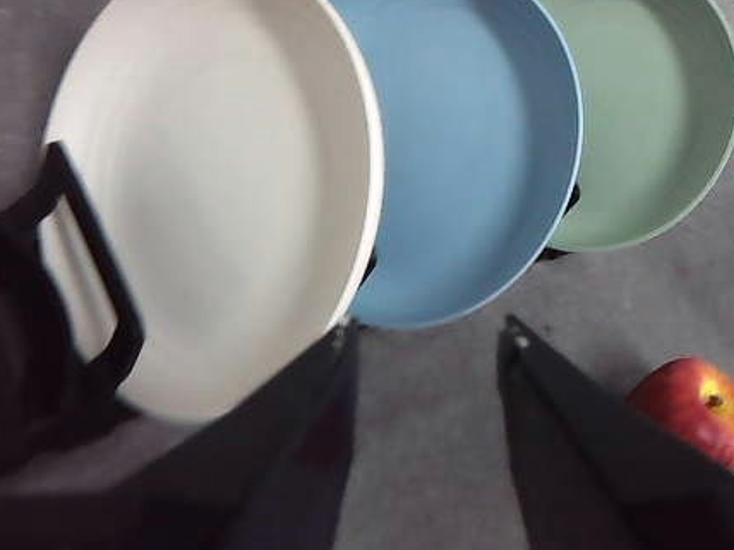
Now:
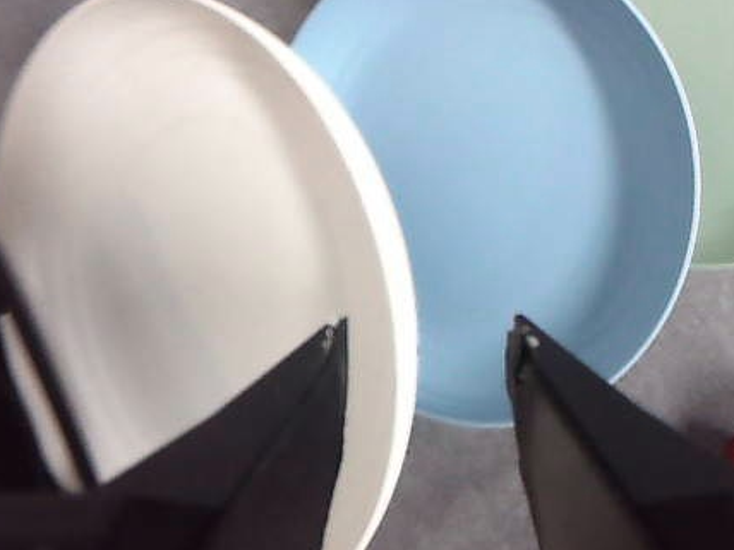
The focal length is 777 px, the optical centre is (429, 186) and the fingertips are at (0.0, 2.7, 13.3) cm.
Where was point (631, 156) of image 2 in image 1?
[537, 125]
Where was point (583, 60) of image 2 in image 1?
[506, 58]
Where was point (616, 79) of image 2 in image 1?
[529, 69]
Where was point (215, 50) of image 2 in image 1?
[252, 6]
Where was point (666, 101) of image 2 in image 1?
[565, 87]
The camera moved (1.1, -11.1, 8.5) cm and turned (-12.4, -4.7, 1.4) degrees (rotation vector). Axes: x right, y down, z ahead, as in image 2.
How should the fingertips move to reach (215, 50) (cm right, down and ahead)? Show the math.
Same point in image 1: (252, 6)
Lens distortion: small
Without the rotation = (252, 6) rotated by (12.4, 4.7, -1.4) degrees = (300, -175)
Parallax in y = -175 - 50 = -225 px
Pixels from centre = -175 - 186 = -361 px
Depth = (focal length * move down - pixels from centre * move ahead) / parallax = (777 * (-11.1) - (-361) * 8.5) / (-225) = (-8624.7 - (-3068.5)) / (-225) = -5556.2 / (-225) = 24.7 cm
Right of the camera = (x - centre x) * depth / focal length = (215 - 429) * 24.7 / 777 = -6.8 cm
Down from the camera = (y - centre y) * depth / focal length = (50 - 186) * 24.7 / 777 = -4.3 cm
From the fingertips = (right, down, depth) - fingertips = (-6.8, -4.3, 24.7) - (0.0, 2.7, 13.3) = (-6.8, -7.0, 11.4) cm
Is that point where the fingertips would close? no
